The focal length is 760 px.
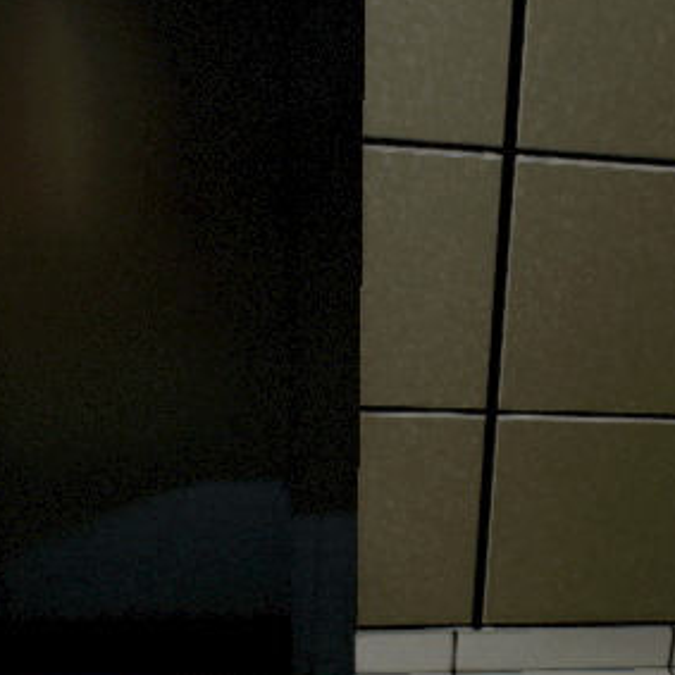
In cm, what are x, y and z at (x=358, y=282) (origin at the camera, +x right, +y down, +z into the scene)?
(5, -10, 144)

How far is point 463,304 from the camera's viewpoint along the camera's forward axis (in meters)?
1.46

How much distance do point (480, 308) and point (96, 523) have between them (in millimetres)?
951

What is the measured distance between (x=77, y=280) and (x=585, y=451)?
1061mm

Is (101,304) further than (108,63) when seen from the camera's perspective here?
Yes

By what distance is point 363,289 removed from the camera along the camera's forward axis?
1473 mm

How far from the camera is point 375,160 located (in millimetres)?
1419

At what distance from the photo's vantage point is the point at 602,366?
1.46 metres

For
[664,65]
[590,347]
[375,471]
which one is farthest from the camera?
[375,471]

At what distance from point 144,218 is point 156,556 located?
2.39 ft

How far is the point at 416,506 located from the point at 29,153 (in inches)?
38.6

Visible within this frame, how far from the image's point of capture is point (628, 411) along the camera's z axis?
1.48 metres

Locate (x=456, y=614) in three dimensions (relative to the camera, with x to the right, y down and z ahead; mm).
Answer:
(265, 610, 1613)

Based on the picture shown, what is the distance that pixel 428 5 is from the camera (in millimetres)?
1355

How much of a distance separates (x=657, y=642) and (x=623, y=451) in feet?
1.56

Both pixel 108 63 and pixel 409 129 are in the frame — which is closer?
pixel 409 129

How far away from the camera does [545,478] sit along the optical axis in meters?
1.53

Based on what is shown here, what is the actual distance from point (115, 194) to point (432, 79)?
0.64 m

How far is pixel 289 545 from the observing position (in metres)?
1.73

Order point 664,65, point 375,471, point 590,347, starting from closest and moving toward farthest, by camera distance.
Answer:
point 664,65 → point 590,347 → point 375,471

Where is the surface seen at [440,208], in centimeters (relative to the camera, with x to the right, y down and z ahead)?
(20, -23, 143)

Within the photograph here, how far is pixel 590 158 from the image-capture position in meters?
1.38

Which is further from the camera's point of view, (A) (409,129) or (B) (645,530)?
(B) (645,530)
